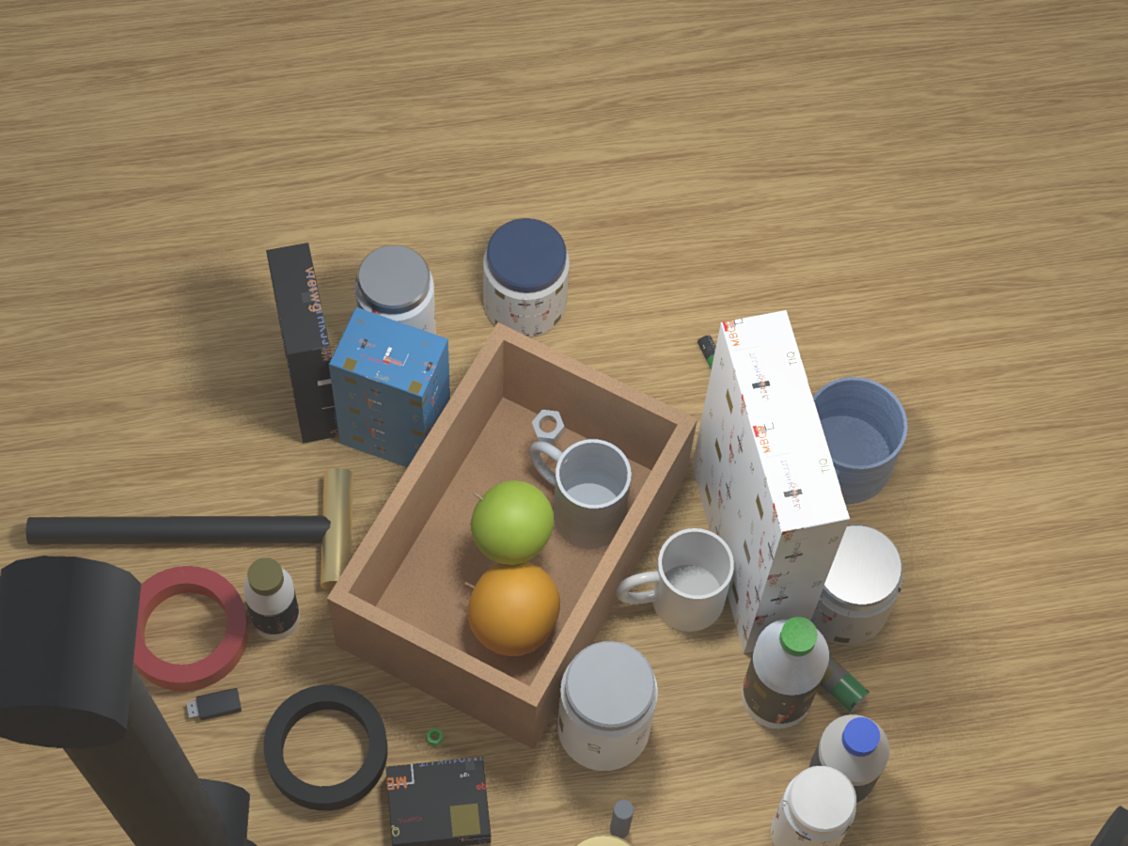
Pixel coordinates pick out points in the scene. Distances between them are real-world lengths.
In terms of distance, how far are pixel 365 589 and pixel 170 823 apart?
42.0cm

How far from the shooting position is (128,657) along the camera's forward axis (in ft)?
4.14

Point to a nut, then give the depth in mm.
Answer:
(546, 417), 1955 mm

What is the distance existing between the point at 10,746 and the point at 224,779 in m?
0.19

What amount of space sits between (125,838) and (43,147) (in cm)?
70.6

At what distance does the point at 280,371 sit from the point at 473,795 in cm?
45.8

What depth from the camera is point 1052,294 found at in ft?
6.97

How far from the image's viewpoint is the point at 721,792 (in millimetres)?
1902

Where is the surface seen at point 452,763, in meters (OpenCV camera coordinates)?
(-0.096, 0.293, 1.877)

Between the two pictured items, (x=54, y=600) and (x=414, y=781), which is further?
(x=414, y=781)

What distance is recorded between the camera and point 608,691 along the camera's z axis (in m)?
1.81

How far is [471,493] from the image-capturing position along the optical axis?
2013 mm

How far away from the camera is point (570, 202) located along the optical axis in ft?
7.06

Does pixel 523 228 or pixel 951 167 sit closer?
pixel 523 228

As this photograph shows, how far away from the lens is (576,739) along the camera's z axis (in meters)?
1.85

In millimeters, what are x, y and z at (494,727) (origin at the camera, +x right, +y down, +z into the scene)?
(-61, 266, 1915)

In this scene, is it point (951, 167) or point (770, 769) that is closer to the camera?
point (770, 769)

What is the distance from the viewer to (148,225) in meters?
2.13

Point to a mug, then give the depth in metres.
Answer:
(587, 484), 2.016 metres
